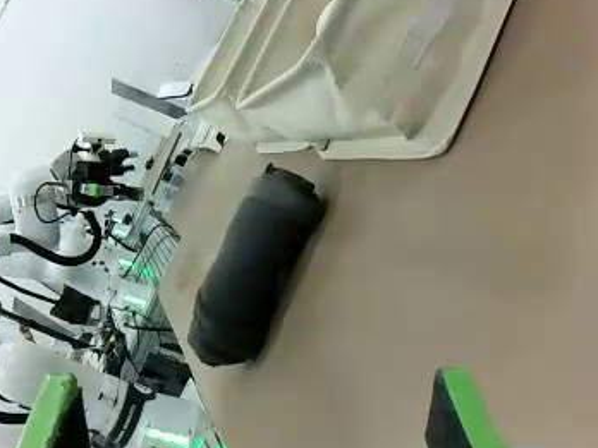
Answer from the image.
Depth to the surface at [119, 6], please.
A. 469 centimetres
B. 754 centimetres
A.
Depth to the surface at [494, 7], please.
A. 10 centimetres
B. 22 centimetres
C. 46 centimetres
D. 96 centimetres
C.
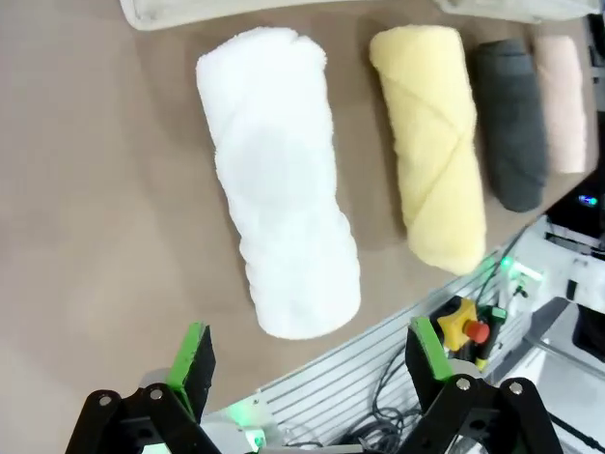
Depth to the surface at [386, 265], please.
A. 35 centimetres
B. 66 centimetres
A.
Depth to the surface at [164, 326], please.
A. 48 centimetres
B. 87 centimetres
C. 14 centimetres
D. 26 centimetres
D.
